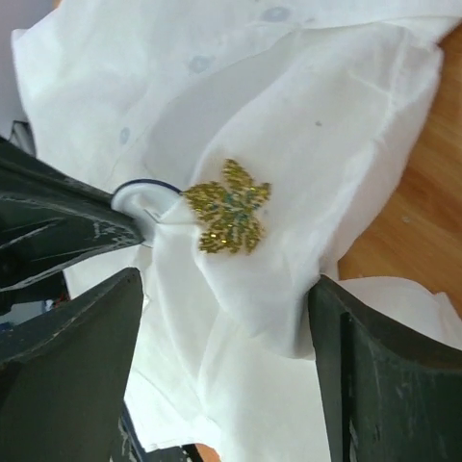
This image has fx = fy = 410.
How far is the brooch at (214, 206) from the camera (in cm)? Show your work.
True size ≈ 3.1 cm
Endpoints: (189, 206), (262, 206)
Size in pixels = 262 - 189 = 73 px
Distance from the camera = focal length · true size / size in pixels = 410 · 3.1 / 73 = 17.4 cm
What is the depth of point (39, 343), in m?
0.084
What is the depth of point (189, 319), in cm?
19.8
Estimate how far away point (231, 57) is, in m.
0.260
